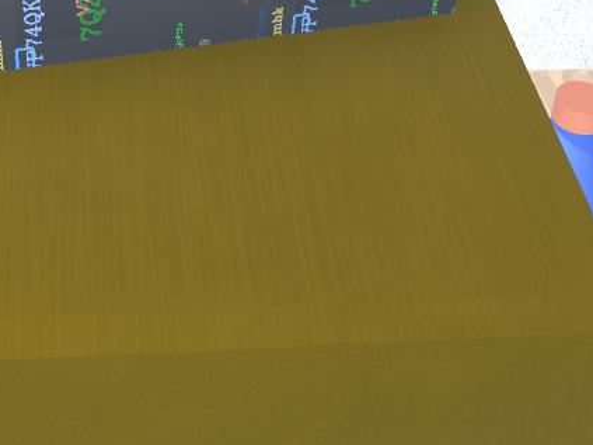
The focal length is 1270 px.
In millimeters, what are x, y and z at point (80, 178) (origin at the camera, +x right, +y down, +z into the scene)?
(-61, -12, 364)

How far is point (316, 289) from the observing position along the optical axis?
33.9cm

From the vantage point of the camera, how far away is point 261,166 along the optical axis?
37.5cm

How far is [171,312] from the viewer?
32.7 centimetres

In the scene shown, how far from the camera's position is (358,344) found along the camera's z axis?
0.325m

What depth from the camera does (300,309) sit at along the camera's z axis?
0.332m

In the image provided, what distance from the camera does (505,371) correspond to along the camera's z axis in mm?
340

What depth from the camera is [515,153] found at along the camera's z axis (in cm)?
39.0

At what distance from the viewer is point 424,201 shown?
1.212 feet

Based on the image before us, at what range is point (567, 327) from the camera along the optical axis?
33.5 cm
